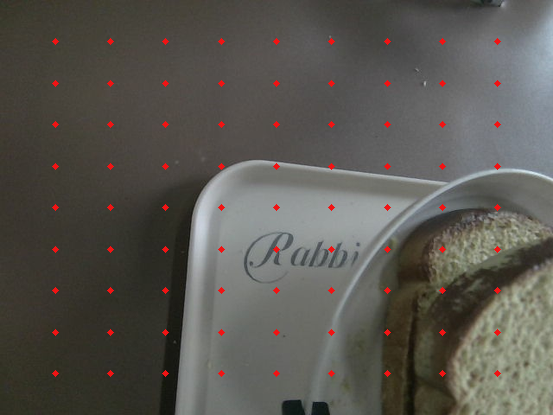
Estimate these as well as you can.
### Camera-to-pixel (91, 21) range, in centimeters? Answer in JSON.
{"estimate_cm": 21.2}

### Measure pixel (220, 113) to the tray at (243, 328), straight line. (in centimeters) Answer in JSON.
{"estimate_cm": 11.8}

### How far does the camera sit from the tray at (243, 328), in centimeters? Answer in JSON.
{"estimate_cm": 21.1}

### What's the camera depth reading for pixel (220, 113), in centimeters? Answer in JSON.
{"estimate_cm": 22.5}

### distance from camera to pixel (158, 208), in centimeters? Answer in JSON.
{"estimate_cm": 20.9}

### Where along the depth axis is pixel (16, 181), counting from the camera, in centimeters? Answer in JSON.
{"estimate_cm": 19.3}

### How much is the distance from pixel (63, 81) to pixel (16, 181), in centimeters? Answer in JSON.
{"estimate_cm": 5.5}

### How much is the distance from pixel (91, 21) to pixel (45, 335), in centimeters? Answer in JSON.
{"estimate_cm": 16.1}

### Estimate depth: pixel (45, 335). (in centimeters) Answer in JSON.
{"estimate_cm": 18.8}

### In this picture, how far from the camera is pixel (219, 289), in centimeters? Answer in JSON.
{"estimate_cm": 21.0}

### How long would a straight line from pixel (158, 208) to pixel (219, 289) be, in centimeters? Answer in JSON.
{"estimate_cm": 5.3}

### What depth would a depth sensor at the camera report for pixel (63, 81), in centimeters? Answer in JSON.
{"estimate_cm": 20.4}

